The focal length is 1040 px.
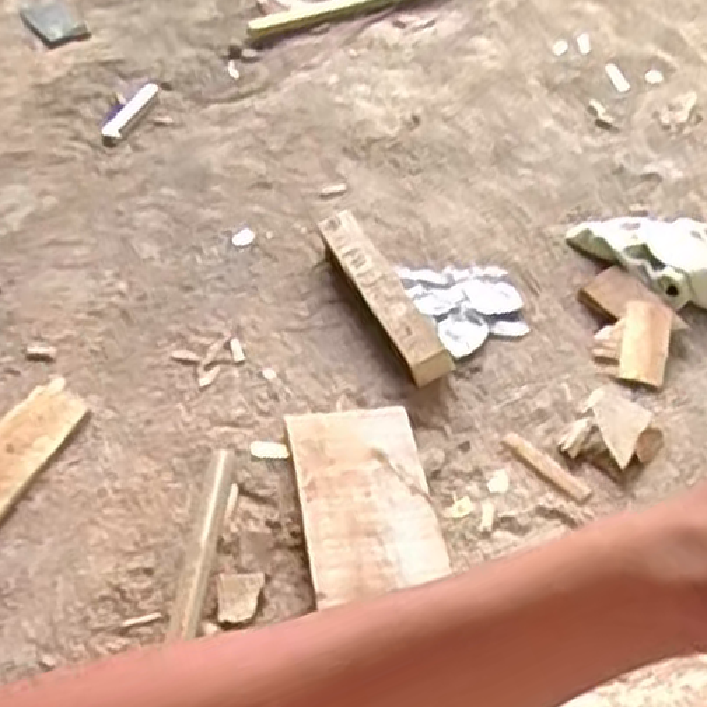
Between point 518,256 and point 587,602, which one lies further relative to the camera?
point 518,256

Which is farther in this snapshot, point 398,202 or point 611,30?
point 611,30

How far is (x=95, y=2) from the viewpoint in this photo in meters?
1.55

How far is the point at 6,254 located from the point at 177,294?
0.22 meters

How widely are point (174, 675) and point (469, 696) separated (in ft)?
0.28

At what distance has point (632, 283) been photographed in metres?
1.15

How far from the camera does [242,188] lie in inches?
49.78

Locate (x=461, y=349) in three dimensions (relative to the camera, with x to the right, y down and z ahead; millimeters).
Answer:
(114, -6, 1108)

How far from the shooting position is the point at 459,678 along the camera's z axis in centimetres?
30.3

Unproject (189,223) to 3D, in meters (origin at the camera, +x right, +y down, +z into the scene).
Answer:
(-0.194, -0.155, 1.223)

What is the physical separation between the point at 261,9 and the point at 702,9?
0.69 metres

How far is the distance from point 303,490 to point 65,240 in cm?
45.2

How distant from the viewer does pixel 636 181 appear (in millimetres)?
1305

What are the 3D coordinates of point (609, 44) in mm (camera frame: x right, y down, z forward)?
(379, -459, 1523)

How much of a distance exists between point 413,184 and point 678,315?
0.36 m

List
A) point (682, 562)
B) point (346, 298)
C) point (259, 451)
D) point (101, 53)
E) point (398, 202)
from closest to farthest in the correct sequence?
point (682, 562) → point (259, 451) → point (346, 298) → point (398, 202) → point (101, 53)

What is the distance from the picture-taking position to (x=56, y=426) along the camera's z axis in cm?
101.1

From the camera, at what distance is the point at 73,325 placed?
1.09 metres

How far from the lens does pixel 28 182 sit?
126.4 centimetres

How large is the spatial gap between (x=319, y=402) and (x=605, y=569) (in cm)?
76.0

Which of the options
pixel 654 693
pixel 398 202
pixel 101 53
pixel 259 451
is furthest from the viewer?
pixel 101 53

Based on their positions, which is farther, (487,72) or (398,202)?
(487,72)

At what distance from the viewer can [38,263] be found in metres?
1.18
